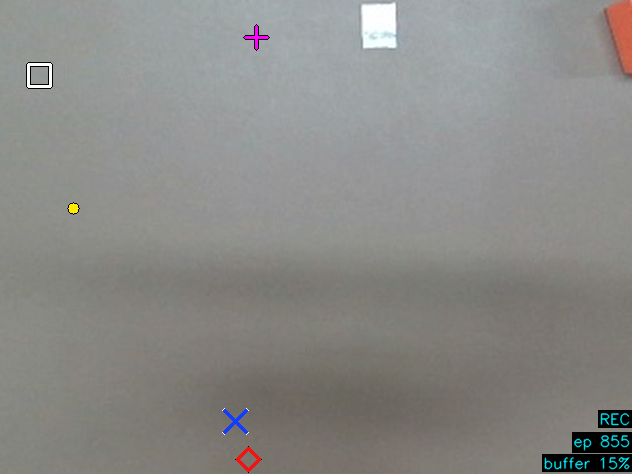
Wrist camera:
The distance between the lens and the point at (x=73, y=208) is 566 mm.
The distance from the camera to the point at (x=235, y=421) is 589 mm.
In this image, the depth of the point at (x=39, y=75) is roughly 552 mm.
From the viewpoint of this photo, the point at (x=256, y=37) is 542 mm away.
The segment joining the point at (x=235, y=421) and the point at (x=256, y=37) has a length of 292 mm.
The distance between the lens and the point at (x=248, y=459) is 594 mm.
